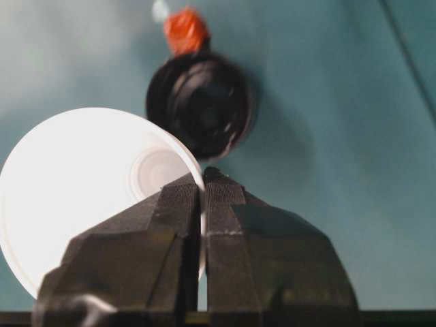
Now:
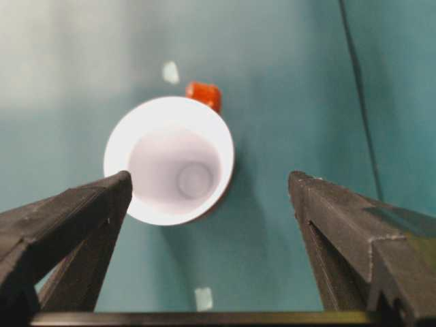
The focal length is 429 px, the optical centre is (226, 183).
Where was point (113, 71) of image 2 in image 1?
[106, 31]
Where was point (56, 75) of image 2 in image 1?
[56, 55]
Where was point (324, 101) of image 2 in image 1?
out of view
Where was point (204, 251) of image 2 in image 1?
[250, 176]
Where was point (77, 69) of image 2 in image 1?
[72, 42]
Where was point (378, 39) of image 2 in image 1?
out of view
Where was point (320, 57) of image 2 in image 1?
out of view
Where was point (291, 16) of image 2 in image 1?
out of view
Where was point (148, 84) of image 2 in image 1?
[143, 32]
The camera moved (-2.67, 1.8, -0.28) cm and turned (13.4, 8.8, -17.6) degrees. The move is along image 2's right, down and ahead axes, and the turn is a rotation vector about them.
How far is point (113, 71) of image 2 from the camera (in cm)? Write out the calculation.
Same point in image 1: (106, 31)
Lens distortion: small
Corrected for the turn = (106, 31) rotated by (-13.4, -8.8, 17.6) degrees = (79, 93)
Disparity in x = 79 − 113 = -34 px
Pixels from centre = 79 − 226 = -147 px
Depth = (focal length × move right − pixels from centre × move ahead) ÷ disparity = (429 × (-2.67) − (-147) × (-0.28)) ÷ (-34) = (-1145.43 − 41.16) ÷ (-34) = -1186.59 ÷ (-34) = 34.9 cm
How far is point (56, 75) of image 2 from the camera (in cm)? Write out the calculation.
Same point in image 1: (56, 55)
Lens distortion: small
Corrected for the turn = (56, 55) rotated by (-13.4, -8.8, 17.6) degrees = (21, 97)
Disparity in x = 21 − 56 = -35 px
Pixels from centre = 21 − 226 = -205 px
Depth = (focal length × move right − pixels from centre × move ahead) ÷ disparity = (429 × (-2.67) − (-205) × (-0.28)) ÷ (-35) = (-1145.43 − 57.4) ÷ (-35) = -1202.83 ÷ (-35) = 34.4 cm
